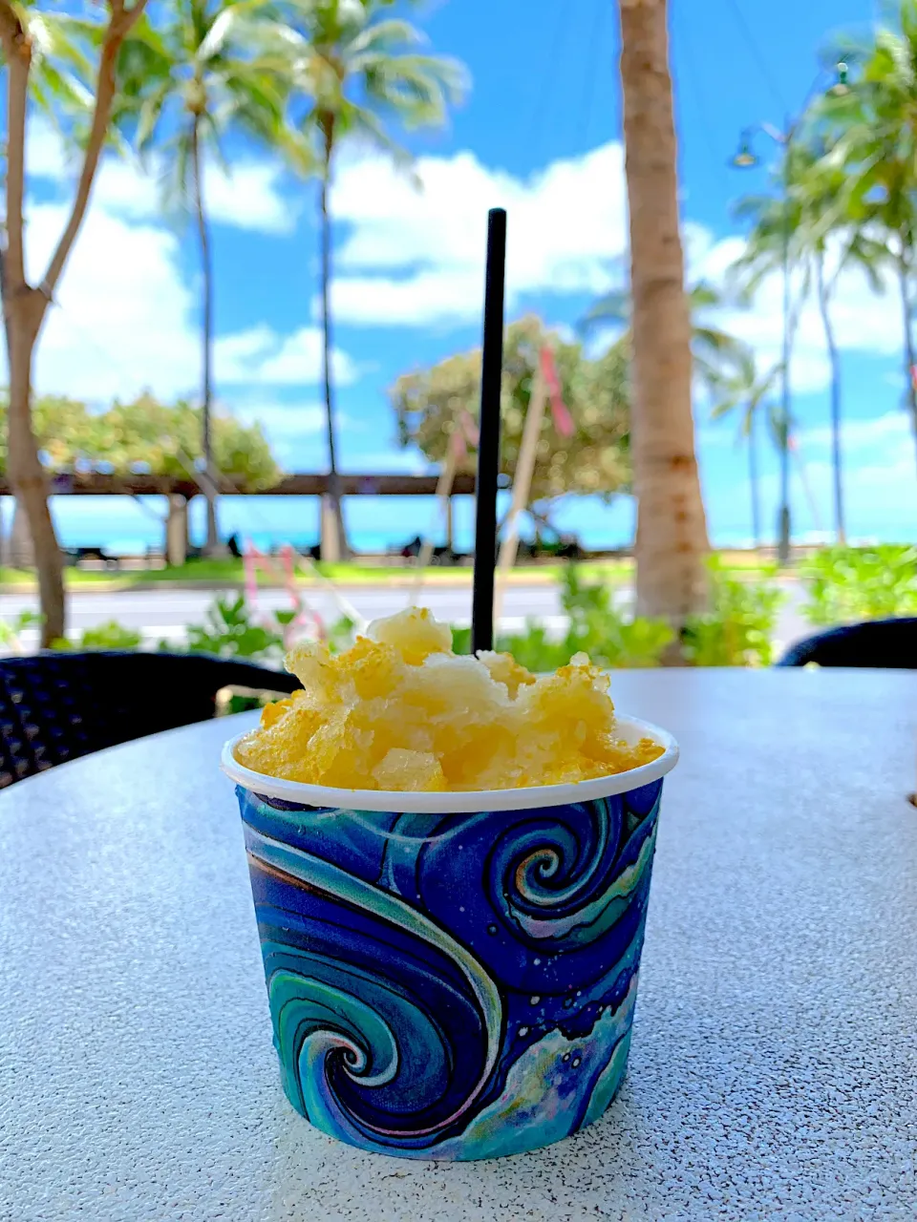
- Quick sanity check: the white cup rim more than 18 centimeters out from the camera?
= yes
- Depth of the shaved ice cup seen at (454, 952) from the viewer, in centimetres?
= 38.0
- depth of the black straw
Report lengths in centimetres.
= 40.2
- how far away is the point at (829, 1013) from the camera in this shot
Report lengths in centimetres.
= 39.6
- What is the distance between the camera and the point at (525, 1043), in centimetres?
= 38.1
